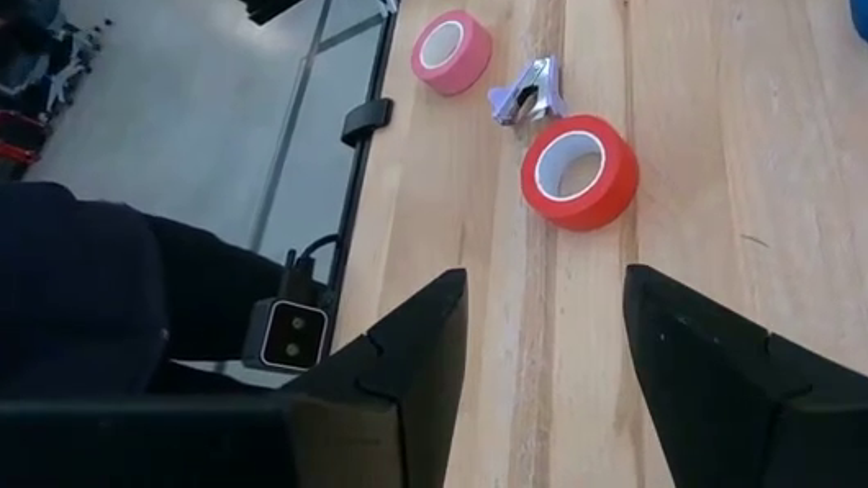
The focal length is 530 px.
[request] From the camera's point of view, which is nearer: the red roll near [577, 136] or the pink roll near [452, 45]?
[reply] Pretty sure it's the red roll.
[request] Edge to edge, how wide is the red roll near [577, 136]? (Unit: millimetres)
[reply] Just about 59 mm.
